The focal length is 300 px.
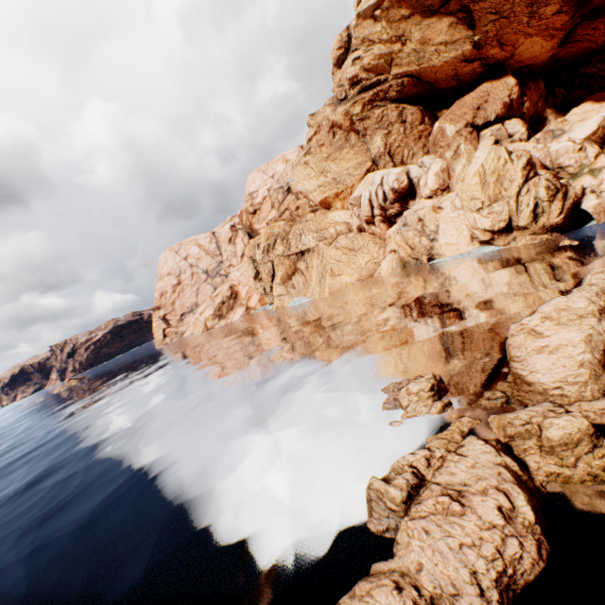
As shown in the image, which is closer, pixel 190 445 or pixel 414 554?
pixel 414 554

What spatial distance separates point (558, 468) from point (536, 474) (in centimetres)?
43

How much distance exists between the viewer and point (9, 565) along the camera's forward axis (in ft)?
40.0

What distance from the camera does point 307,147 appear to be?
5441cm

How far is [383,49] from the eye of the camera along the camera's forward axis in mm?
37406

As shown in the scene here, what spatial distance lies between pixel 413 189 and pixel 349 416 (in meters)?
38.8

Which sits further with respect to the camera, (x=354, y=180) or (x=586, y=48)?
(x=354, y=180)

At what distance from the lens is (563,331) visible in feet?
25.8

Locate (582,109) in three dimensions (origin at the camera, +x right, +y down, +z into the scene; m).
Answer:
(28.94, -19.96, 31.23)

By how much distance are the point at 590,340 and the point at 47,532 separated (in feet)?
70.4

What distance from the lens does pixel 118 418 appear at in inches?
1086

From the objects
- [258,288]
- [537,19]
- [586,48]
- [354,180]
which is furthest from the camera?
[258,288]

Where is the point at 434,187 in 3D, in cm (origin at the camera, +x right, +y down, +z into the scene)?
(1523, -1327, 3494)

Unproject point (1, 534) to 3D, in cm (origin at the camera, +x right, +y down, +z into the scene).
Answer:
(-1509, 1163, 1516)

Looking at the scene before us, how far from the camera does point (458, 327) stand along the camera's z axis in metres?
15.6

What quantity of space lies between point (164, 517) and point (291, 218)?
59.0 meters

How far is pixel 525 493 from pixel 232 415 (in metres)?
14.2

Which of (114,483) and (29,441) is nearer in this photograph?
(114,483)

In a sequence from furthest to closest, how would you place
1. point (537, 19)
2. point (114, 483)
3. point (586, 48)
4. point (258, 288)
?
1. point (258, 288)
2. point (586, 48)
3. point (537, 19)
4. point (114, 483)

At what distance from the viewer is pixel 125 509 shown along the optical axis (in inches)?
494

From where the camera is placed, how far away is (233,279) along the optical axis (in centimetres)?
7325

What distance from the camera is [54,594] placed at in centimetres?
961

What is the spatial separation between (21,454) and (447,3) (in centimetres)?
6223
